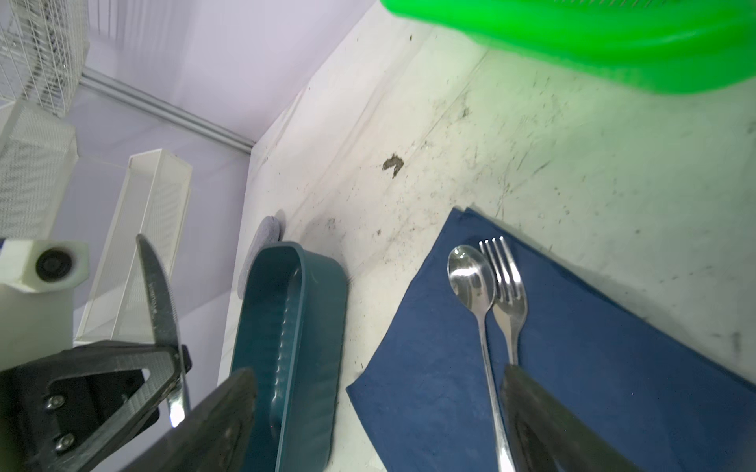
(1) Compute the depth of the fork located at 510,303 in camera coordinates. Report lengths in cm.
Solution: 17.9
(2) Along the approach axis, how far is the spoon located at 468,268 ahead of the jaws? Report lengths in cm.
Solution: 9.5
(3) Give the lateral move that would center the gripper on the fork located at 510,303. Report lengths in cm.
Solution: right by 9.4
(4) How far must the end effector travel sideways and vertically to aim directly at the navy paper napkin located at 667,407? Report lengths in cm.
Solution: right by 13.4, down by 3.4
(5) Which way should the end effector shift to line up with the spoon located at 468,268, left or right?
Solution: right
(6) camera to the navy paper napkin located at 667,407 distance pls
Report lengths in cm.
Solution: 11.9
